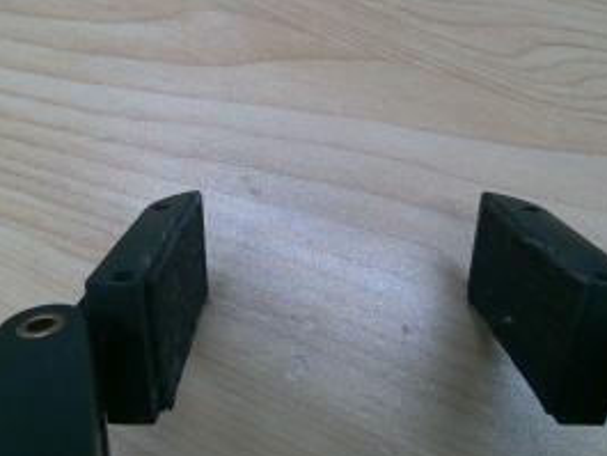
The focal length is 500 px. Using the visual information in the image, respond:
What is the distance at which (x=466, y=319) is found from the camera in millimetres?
107

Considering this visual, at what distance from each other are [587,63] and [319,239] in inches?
3.79

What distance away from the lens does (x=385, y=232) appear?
11.6cm

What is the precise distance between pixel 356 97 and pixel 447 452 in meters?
0.088

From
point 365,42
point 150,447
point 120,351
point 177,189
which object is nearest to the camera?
point 120,351

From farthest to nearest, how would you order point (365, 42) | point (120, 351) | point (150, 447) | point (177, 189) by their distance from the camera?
point (365, 42) → point (177, 189) → point (150, 447) → point (120, 351)

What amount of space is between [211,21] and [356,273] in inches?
3.52

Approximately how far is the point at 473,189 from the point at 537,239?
0.046 metres

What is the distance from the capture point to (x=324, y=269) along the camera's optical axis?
11.2 centimetres

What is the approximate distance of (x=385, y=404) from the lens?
0.325ft

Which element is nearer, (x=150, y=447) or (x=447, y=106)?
(x=150, y=447)

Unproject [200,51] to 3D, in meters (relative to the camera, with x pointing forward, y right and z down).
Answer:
(0.141, -0.030, -0.051)

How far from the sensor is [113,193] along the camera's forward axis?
4.71 inches

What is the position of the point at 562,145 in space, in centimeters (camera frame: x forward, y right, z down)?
(12.8, 6.7, -2.1)

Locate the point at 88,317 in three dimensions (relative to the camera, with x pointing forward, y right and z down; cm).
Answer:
(6.7, -2.9, 1.2)

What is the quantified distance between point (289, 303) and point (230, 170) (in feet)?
0.122

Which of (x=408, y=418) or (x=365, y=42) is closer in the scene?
(x=408, y=418)

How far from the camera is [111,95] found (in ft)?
0.439

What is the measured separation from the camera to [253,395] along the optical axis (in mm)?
99

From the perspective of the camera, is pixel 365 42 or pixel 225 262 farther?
pixel 365 42

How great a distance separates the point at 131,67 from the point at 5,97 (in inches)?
1.36

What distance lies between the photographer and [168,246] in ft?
0.250

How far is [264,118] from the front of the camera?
5.15 inches
